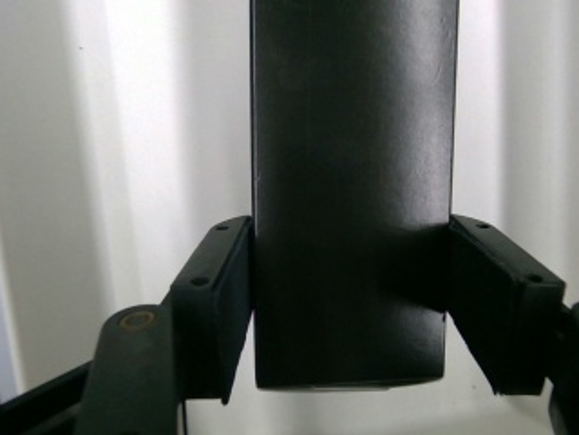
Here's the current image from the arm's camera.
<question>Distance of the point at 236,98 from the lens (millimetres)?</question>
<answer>142 millimetres.</answer>
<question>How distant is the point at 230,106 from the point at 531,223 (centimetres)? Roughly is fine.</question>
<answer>13 centimetres.</answer>
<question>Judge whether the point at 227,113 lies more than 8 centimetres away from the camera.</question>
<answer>Yes.</answer>
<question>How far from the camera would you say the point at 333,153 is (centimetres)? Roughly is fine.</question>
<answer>9 centimetres.</answer>
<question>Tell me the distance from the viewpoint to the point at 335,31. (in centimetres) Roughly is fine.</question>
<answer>8 centimetres.</answer>
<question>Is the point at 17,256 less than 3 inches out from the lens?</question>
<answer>No.</answer>
